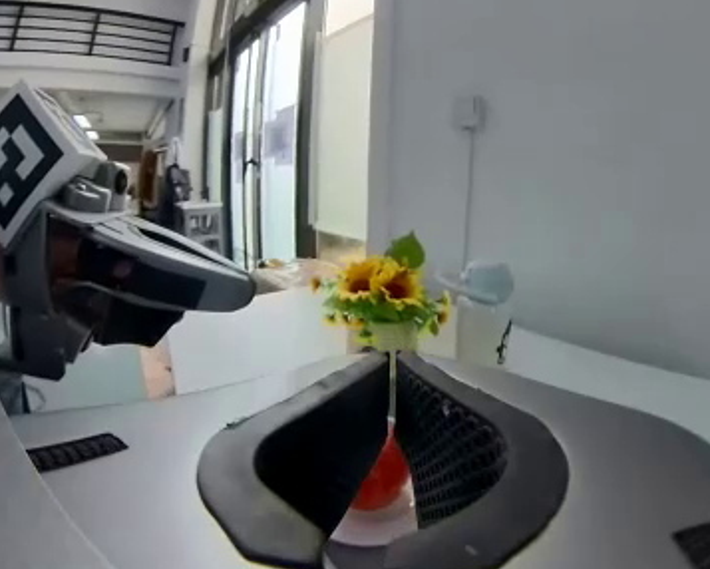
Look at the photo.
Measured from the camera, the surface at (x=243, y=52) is 8.2ft away.
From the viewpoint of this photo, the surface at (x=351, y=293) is 1.5ft away.
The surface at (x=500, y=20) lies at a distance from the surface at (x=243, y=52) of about 10.2ft.
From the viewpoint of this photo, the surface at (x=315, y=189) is 6.1ft away.
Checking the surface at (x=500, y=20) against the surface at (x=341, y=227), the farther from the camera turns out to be the surface at (x=341, y=227).
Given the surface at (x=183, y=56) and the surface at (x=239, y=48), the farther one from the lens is the surface at (x=183, y=56).
